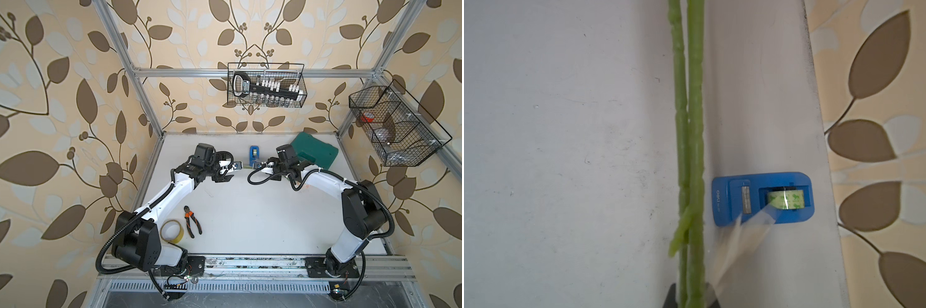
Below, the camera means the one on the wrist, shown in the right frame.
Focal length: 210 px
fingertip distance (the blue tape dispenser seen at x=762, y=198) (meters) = 0.16
